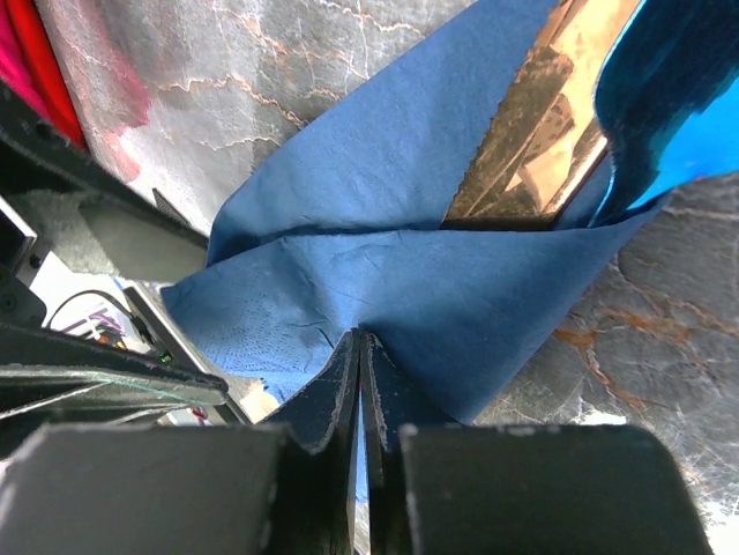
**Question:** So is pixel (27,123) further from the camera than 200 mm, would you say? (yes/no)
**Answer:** no

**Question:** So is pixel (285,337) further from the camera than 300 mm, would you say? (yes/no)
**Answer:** no

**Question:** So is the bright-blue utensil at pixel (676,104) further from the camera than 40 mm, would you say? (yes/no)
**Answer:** yes

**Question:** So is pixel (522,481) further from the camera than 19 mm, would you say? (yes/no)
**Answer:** yes

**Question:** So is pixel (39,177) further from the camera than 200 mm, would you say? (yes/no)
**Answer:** no

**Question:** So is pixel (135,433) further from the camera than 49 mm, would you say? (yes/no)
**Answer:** no

